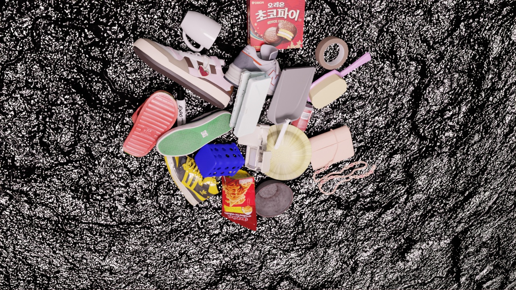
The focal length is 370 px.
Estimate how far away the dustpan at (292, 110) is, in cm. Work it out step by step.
Edge pixels: (303, 67), (275, 149)
Actual span ≈ 25.3 cm
Span in the image = √((303 − 275)² + (149 − 67)²) = 87 px
Distance = focal length × actual span / span in the image = 370 × 25.3 / 87 = 107.6 cm
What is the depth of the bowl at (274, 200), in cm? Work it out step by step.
Edge pixels: (255, 198), (293, 198)
Actual span ≈ 13.2 cm
Span in the image = 293 − 255 = 38 px
Distance = focal length × actual span / span in the image = 370 × 13.2 / 38 = 128.5 cm
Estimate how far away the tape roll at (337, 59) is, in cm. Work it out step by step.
Edge pixels: (331, 36), (331, 69)
Actual span ≈ 10.1 cm
Span in the image = 69 − 36 = 33 px
Distance = focal length × actual span / span in the image = 370 × 10.1 / 33 = 113.2 cm
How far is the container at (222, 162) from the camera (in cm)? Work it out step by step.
Edge pixels: (195, 161), (244, 158)
Actual span ≈ 14.9 cm
Span in the image = √((244 − 195)² + (161 − 158)²) = 49 px
Distance = focal length × actual span / span in the image = 370 × 14.9 / 49 = 112.5 cm
